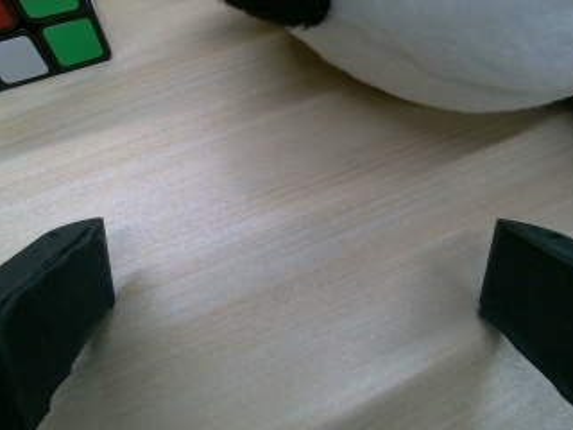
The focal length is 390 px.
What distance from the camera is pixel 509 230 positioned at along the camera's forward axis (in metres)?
0.08

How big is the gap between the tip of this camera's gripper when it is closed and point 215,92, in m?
0.06

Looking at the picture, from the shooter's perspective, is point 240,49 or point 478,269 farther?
point 240,49

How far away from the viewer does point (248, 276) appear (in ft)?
0.33

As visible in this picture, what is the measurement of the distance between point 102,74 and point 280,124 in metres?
0.06

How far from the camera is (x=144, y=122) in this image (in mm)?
120

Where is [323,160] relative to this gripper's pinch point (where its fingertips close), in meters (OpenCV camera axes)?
(0.008, -0.024, 0.003)

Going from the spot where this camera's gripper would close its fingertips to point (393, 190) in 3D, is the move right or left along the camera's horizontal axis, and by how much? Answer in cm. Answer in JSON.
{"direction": "right", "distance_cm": 2.8}

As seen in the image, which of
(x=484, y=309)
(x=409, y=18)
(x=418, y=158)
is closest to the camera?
(x=409, y=18)

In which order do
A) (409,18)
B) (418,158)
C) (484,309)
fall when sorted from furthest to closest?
1. (418,158)
2. (484,309)
3. (409,18)

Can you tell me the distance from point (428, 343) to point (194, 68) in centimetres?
11.0

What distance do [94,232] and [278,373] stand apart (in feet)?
0.17

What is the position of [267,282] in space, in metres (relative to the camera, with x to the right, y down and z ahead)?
(-0.005, 0.017, 0.099)

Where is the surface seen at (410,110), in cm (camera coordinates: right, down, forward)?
(4.0, -3.4, 12.7)

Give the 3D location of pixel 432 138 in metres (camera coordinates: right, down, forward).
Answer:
(0.045, -0.023, 0.123)

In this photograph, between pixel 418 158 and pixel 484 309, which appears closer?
pixel 484 309

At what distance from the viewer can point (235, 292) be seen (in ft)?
0.32

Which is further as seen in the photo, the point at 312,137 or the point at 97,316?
the point at 312,137

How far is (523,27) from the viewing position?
0.07 meters

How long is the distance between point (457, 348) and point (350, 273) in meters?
0.03

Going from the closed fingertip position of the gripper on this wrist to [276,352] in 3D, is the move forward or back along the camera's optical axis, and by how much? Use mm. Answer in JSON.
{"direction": "back", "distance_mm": 22}

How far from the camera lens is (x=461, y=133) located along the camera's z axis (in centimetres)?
12.4

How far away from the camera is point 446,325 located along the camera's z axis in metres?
0.10

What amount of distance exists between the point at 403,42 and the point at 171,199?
0.230 ft

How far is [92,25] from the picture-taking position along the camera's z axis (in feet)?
0.39

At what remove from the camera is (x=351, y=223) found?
108 millimetres
